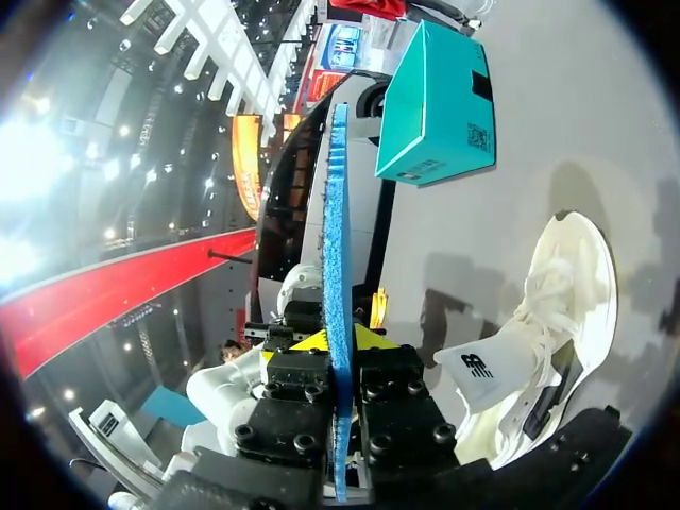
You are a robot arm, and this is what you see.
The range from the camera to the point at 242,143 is 18ft.
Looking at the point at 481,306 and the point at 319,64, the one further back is the point at 319,64.
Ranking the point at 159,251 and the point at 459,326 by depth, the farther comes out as the point at 159,251.
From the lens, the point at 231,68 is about 15ft away.
